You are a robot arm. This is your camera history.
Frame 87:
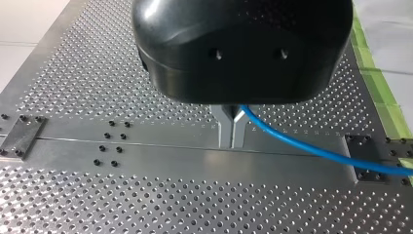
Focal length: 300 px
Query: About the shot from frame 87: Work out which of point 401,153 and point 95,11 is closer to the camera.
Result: Point 401,153.
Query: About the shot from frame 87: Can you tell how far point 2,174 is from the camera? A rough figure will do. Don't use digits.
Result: Fifty centimetres.
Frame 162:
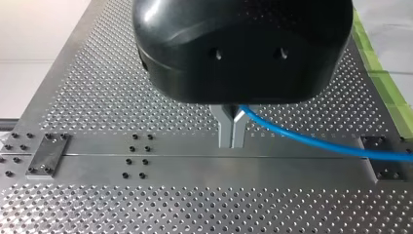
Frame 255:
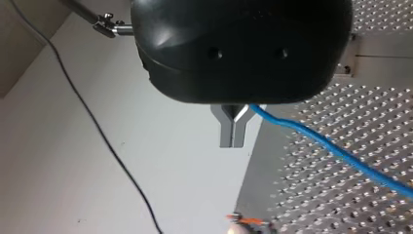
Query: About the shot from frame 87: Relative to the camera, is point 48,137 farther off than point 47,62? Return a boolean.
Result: False
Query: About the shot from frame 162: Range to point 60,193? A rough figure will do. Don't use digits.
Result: Fifty-one centimetres.
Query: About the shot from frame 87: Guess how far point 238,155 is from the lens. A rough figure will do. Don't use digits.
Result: Fifty-three centimetres.
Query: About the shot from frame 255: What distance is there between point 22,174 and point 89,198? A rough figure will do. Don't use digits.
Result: Fifty-one centimetres.
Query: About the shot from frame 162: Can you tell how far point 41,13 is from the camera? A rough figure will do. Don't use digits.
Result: Ninety-nine centimetres.
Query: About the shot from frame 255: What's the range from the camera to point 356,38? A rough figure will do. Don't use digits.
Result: Fifty-three centimetres.
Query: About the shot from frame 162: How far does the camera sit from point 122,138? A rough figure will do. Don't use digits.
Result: Fifty-nine centimetres.
